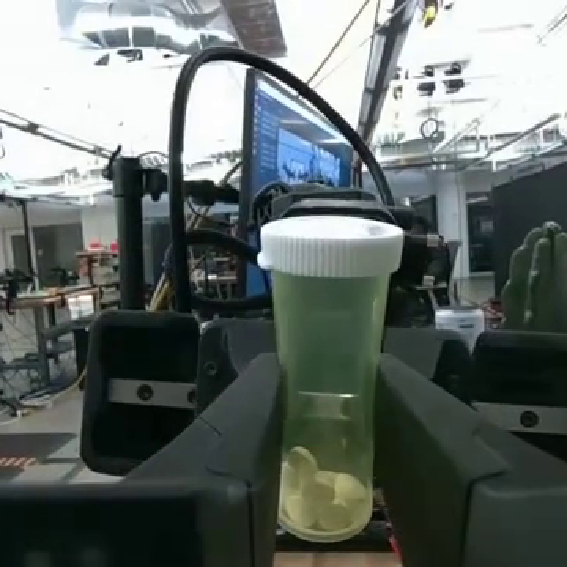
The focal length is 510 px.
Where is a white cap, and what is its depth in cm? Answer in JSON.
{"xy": [315, 246], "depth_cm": 8.2}
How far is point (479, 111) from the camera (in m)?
4.688
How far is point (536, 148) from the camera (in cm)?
456.3
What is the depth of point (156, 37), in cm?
351.5
